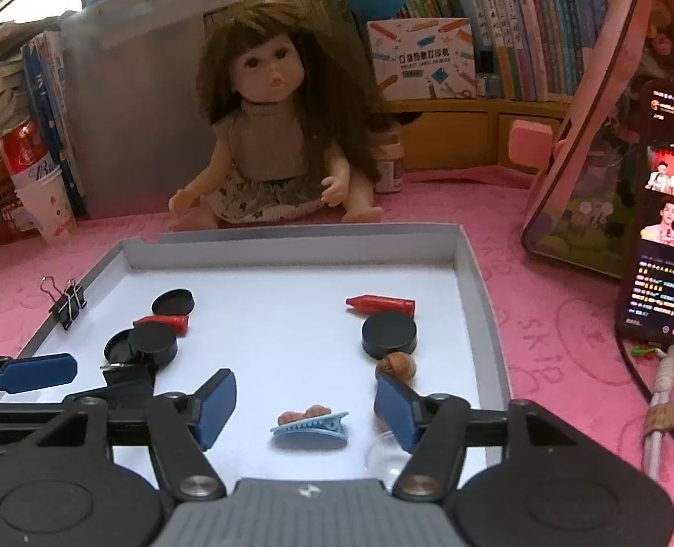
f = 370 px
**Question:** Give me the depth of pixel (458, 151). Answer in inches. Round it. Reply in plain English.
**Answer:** Pixel (458, 151) appears at a camera distance of 16 inches.

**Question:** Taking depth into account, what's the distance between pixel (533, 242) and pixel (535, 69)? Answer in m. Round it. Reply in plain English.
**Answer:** Pixel (535, 69) lies at a distance from pixel (533, 242) of about 0.26 metres.

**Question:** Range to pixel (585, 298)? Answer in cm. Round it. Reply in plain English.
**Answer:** Looking through the camera, pixel (585, 298) is about 24 centimetres away.

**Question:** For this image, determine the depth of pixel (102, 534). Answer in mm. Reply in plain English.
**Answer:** The camera sees pixel (102, 534) at a depth of 36 millimetres.

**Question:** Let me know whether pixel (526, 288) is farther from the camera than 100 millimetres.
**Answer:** yes

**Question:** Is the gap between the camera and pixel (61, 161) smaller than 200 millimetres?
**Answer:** no

